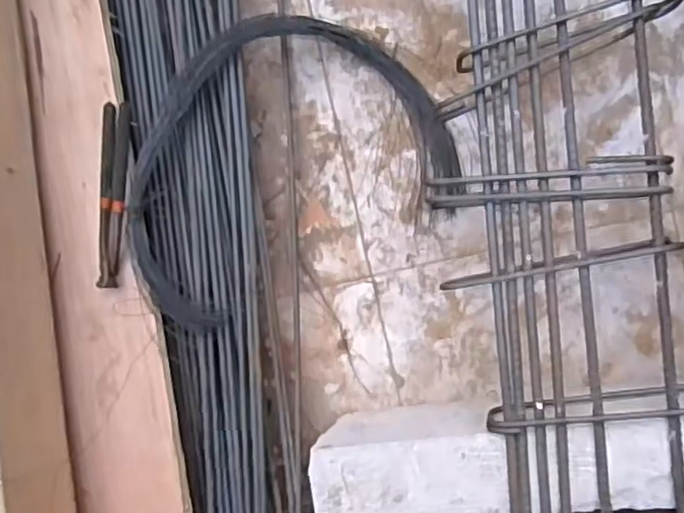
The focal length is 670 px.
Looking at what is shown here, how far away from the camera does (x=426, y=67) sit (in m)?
0.90

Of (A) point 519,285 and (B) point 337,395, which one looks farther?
(B) point 337,395

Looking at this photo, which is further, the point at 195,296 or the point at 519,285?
the point at 195,296

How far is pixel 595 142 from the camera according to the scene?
2.828ft

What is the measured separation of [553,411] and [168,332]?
0.47 meters

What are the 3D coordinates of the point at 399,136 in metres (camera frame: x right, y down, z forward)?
(0.078, -0.162, 0.913)

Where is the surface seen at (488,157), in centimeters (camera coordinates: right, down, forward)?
(15.5, -10.3, 70.2)

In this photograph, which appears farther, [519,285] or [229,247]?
[229,247]

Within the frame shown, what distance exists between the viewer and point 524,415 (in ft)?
2.28

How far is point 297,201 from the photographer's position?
944 millimetres

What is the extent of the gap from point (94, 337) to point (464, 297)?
489 millimetres

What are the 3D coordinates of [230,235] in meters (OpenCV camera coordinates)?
(-0.145, -0.027, 0.890)

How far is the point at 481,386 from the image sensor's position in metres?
0.91

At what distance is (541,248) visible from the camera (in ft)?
2.26

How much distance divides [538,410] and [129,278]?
0.51 m

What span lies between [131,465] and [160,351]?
0.495 feet

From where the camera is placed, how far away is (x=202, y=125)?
883 mm

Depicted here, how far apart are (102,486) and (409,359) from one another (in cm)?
42.9

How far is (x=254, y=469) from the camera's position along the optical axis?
874 mm

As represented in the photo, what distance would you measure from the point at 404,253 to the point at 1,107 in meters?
0.53

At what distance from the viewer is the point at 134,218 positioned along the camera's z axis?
2.733 ft
